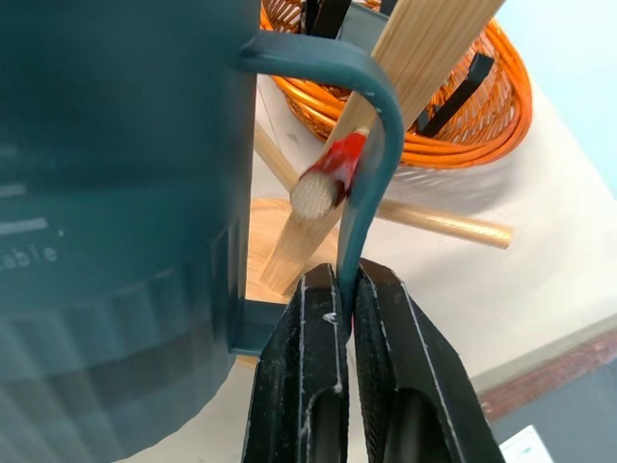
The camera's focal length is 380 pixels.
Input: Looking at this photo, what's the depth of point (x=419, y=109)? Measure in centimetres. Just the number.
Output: 10.3
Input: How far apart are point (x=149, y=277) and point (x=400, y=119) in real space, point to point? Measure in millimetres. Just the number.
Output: 53
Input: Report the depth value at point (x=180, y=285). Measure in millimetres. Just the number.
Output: 74
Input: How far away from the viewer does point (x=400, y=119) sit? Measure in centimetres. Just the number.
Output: 6.7
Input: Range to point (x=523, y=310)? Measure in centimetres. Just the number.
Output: 27.2
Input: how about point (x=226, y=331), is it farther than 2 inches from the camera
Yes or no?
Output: Yes
